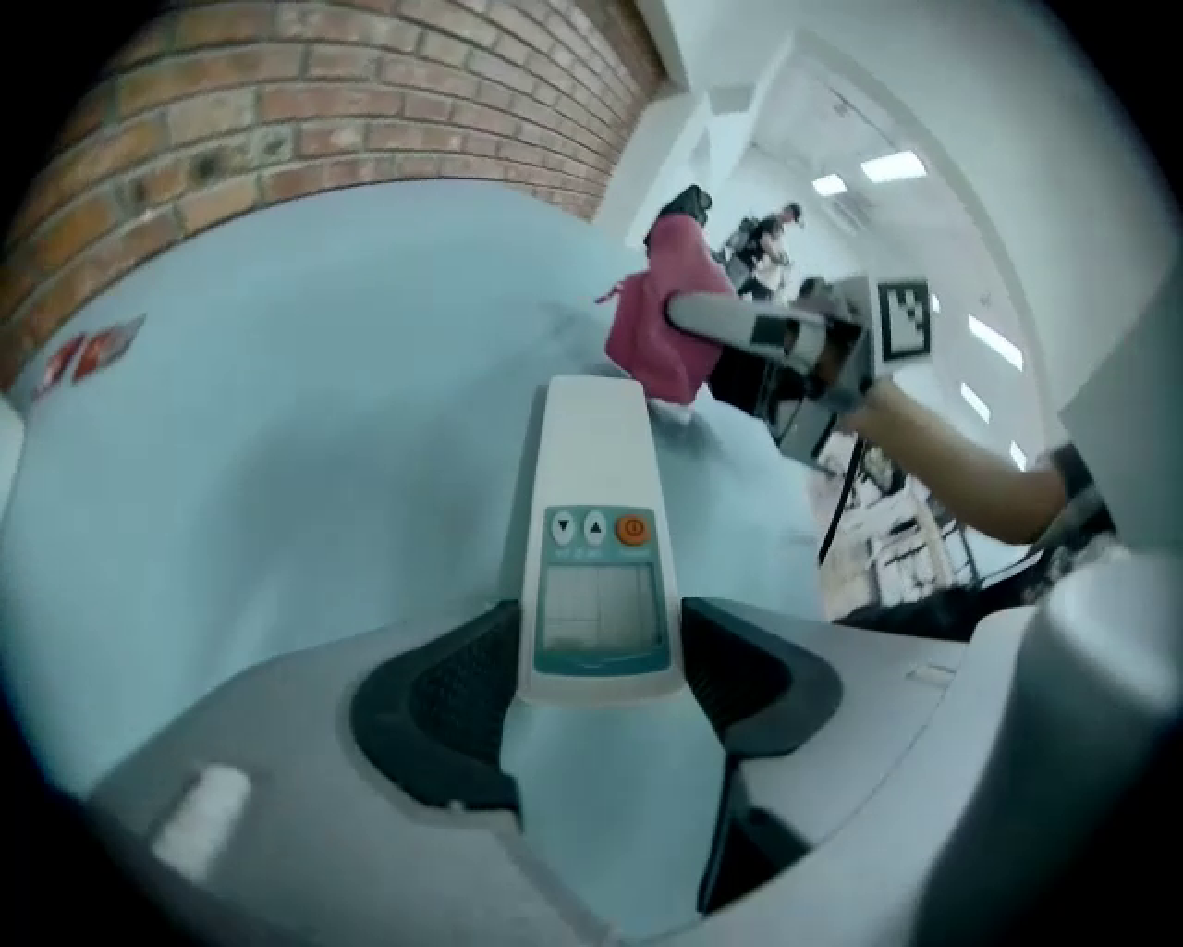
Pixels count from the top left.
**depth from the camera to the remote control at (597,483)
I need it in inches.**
Its depth is about 4.1 inches.

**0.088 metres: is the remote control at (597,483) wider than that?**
No.

